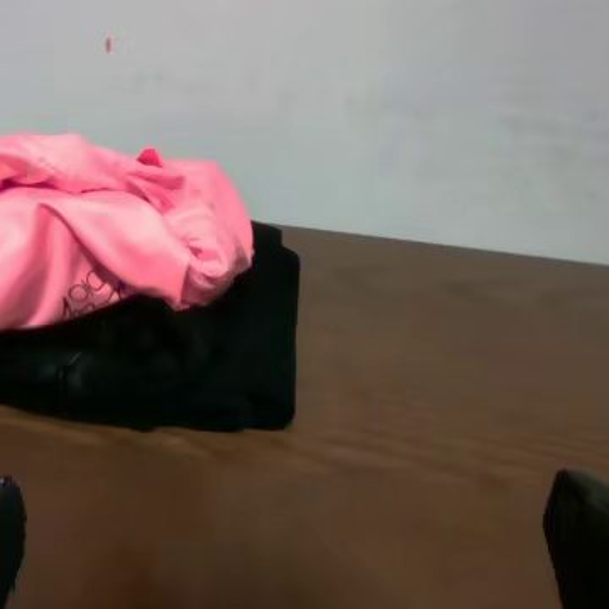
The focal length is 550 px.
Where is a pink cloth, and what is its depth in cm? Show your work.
Pixel: (73, 225)
Edges: (58, 136), (87, 311)
Size in pixels = sqrt((87 - 58)**2 + (311 - 136)**2) = 177 px
Actual size ~ 9.4 cm
Depth = focal length * actual size / size in pixels = 550 * 9.4 / 177 = 29.2 cm
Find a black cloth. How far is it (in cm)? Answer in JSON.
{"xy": [141, 366], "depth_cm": 32.3}
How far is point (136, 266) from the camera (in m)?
0.290
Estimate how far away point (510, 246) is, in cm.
62.6
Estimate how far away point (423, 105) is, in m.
0.551
